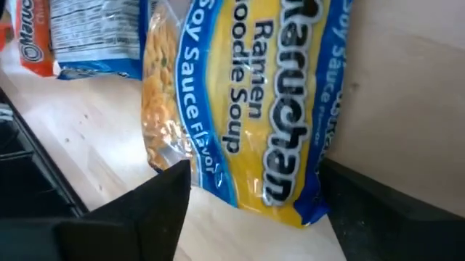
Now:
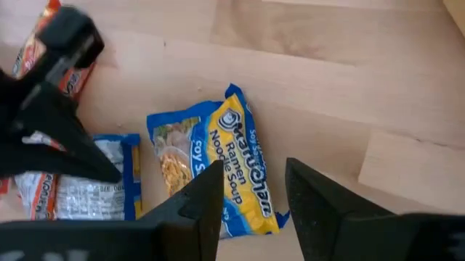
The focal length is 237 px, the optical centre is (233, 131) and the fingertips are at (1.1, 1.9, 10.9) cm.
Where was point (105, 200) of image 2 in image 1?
[111, 16]
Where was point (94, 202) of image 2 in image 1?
[94, 24]
